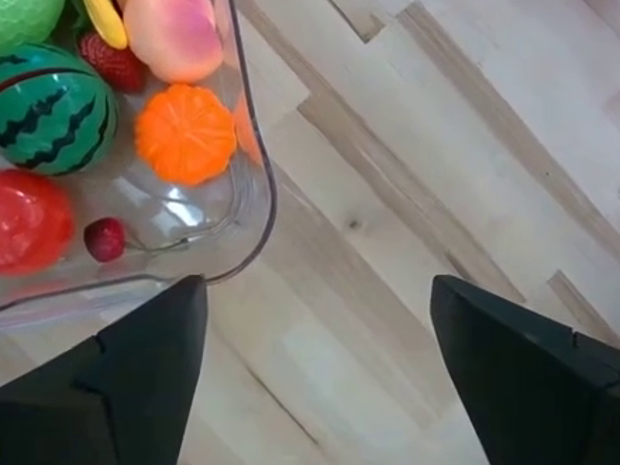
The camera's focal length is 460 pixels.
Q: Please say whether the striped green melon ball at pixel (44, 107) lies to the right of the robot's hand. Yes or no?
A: no
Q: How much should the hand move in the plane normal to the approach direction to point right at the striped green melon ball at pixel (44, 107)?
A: 0.116 m left, 0.030 m up
